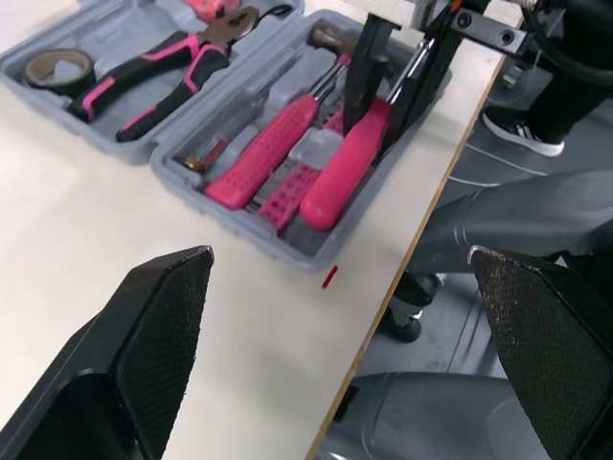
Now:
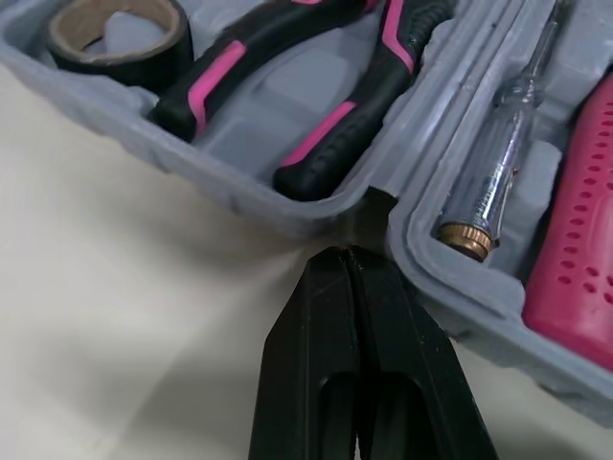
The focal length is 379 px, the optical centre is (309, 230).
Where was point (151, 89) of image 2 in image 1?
[72, 98]
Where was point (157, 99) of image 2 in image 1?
[71, 101]
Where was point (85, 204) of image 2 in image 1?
[37, 147]
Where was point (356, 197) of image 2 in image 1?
[143, 143]
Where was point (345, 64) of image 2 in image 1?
[167, 89]
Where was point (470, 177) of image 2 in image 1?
[204, 139]
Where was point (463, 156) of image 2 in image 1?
[198, 130]
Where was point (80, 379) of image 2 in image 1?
[27, 211]
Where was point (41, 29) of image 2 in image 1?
[22, 68]
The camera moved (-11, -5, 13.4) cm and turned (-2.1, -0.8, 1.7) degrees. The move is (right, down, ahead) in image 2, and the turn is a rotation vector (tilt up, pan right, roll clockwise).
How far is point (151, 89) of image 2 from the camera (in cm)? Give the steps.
Match in image 1: (72, 98)
Lens distortion: small
With the camera's turn undone = (72, 98) rotated by (2.1, 0.8, -1.7) degrees = (72, 91)
Shift in x = 72 - 151 = -79 px
Pixels from centre = 72 - 309 = -237 px
Depth = (focal length * move right - pixels from centre * move ahead) / shift = (379 * (-11) - (-237) * 13.4) / (-79) = (-4169 - (-3175.8)) / (-79) = -993.2 / (-79) = 12.6 cm
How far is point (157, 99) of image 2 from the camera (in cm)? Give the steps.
Match in image 1: (71, 101)
Lens distortion: small
With the camera's turn undone = (71, 101) rotated by (2.1, 0.8, -1.7) degrees = (71, 94)
Shift in x = 71 - 157 = -86 px
Pixels from centre = 71 - 309 = -238 px
Depth = (focal length * move right - pixels from centre * move ahead) / shift = (379 * (-11) - (-238) * 13.4) / (-86) = (-4169 - (-3189.2)) / (-86) = -979.8 / (-86) = 11.4 cm
